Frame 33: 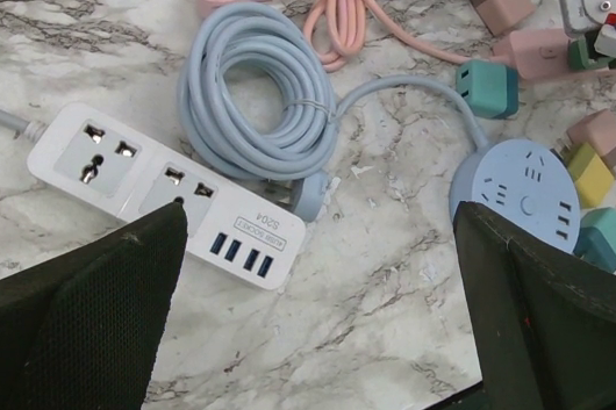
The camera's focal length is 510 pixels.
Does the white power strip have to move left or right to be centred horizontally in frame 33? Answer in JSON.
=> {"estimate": "right"}
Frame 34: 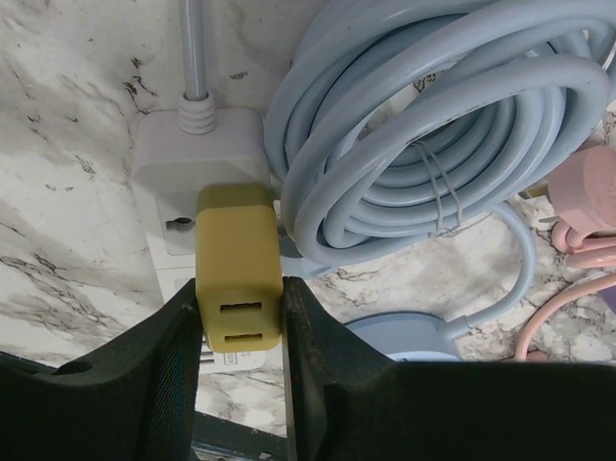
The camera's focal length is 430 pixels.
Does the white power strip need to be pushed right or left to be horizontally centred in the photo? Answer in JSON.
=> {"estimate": "right"}
